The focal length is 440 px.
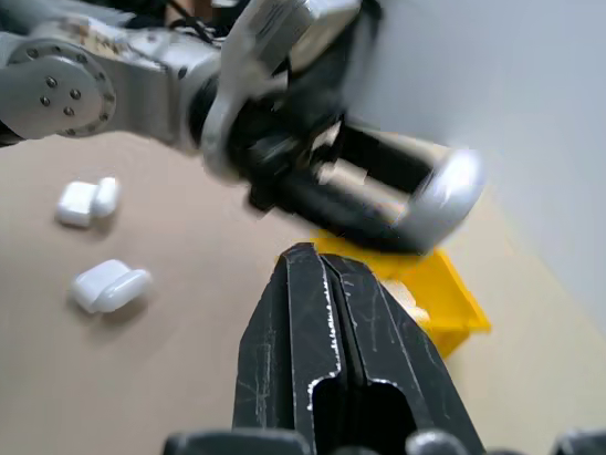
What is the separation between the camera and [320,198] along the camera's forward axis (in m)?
0.209

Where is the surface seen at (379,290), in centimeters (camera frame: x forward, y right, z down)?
(7.5, 1.3, 1.1)

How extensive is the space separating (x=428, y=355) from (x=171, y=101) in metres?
0.215

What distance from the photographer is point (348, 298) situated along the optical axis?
7.2cm

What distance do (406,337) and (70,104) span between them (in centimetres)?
23.6

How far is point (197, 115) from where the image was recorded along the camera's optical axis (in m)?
0.236

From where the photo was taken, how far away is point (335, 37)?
19.9 cm

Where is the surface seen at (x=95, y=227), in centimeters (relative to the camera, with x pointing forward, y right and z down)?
(40.6, -19.7, 0.0)

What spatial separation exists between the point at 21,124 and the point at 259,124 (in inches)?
5.53

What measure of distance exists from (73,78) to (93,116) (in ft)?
0.075

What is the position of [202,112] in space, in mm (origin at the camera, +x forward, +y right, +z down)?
(234, -54, -62)

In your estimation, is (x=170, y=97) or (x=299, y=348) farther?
(x=170, y=97)

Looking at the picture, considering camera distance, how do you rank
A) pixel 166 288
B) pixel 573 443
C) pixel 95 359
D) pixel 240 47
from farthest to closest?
pixel 166 288
pixel 95 359
pixel 240 47
pixel 573 443

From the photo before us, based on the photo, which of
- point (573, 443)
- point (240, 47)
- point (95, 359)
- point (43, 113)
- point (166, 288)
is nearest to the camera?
point (573, 443)

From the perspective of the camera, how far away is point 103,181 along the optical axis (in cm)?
41.5

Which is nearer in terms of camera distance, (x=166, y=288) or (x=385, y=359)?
(x=385, y=359)

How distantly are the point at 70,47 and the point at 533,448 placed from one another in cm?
48.0

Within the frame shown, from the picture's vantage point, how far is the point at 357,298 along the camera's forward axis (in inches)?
2.83

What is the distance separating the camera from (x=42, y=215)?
0.391 metres

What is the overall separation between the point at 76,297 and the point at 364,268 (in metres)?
0.314

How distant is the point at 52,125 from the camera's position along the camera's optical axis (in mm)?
244

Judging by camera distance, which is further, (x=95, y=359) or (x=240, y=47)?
(x=95, y=359)

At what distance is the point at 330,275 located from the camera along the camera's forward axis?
3.07 inches
